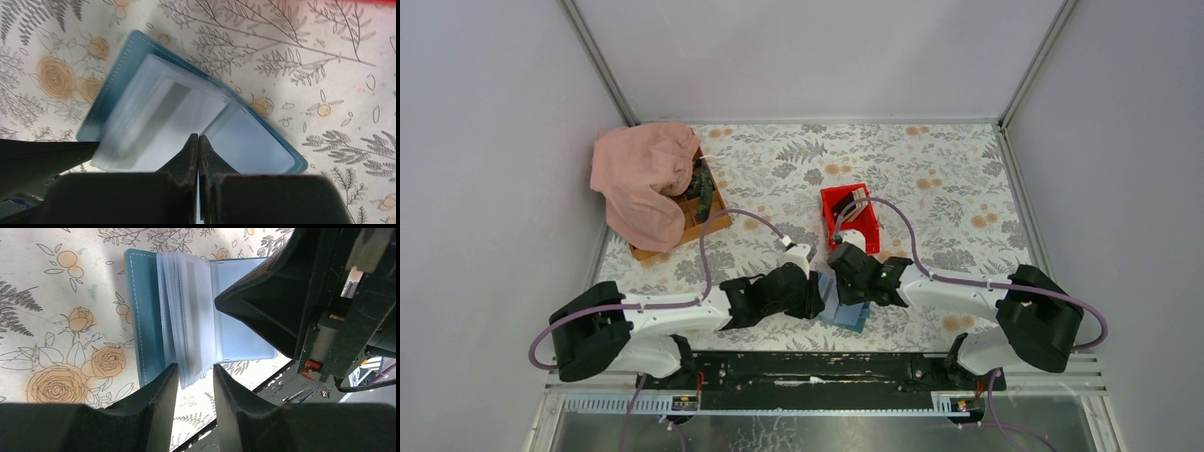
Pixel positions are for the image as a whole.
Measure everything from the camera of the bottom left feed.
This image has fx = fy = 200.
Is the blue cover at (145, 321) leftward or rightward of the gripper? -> Left.
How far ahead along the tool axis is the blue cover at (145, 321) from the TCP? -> 1.9 centimeters.
